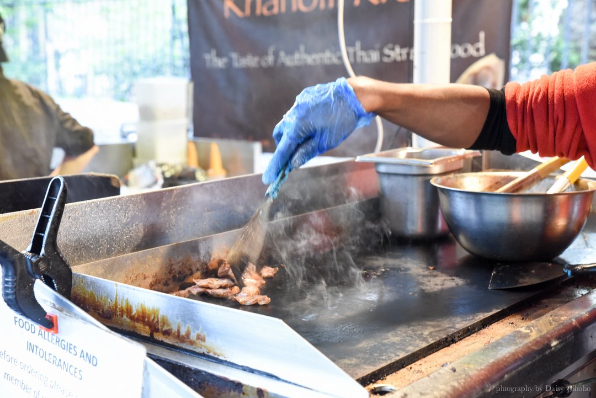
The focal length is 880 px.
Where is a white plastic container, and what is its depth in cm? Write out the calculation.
Pixel: (163, 98)
Opposite edges: (135, 97), (188, 99)
Size in the image = sqrt((188 - 135)^2 + (99 - 97)^2) = 53 px
Real size ≈ 18.0 cm
Depth = focal length * real size / size in the image = 880 * 18.0 / 53 = 298.9 cm
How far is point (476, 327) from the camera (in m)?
1.158
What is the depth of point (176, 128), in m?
3.025
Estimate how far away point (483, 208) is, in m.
1.352
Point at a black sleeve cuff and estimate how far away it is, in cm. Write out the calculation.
Pixel: (496, 127)
Opposite edges: (496, 90), (496, 150)
Size in the image = 150 - 90 = 60 px
Real size ≈ 9.3 cm
Depth = focal length * real size / size in the image = 880 * 9.3 / 60 = 136.4 cm
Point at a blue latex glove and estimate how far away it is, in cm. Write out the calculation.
Pixel: (315, 125)
Opposite edges: (262, 174), (353, 91)
Size in the image = sqrt((353 - 262)^2 + (174 - 91)^2) = 123 px
Real size ≈ 17.8 cm
Depth = focal length * real size / size in the image = 880 * 17.8 / 123 = 127.3 cm
